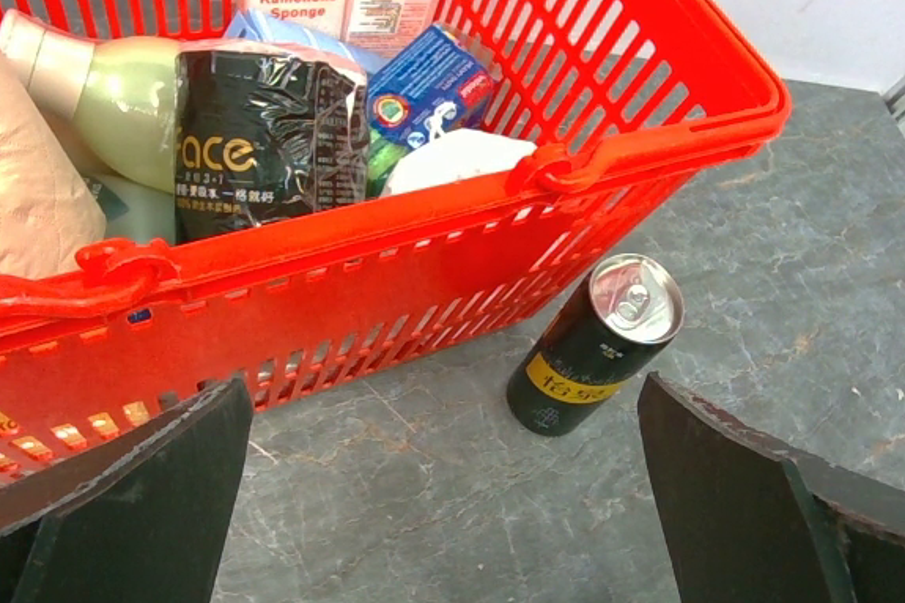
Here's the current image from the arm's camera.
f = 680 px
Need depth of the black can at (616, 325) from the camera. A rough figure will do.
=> 35cm.
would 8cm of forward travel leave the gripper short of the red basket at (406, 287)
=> Yes.
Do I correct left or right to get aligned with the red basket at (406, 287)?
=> Left.
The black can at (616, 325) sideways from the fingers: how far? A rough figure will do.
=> Right by 8cm.
